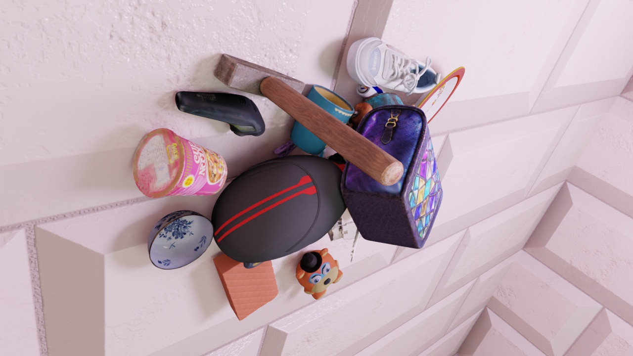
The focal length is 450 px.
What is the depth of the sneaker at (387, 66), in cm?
83.9
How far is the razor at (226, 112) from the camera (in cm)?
67.8
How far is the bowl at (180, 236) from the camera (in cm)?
75.4
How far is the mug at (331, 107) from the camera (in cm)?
81.6
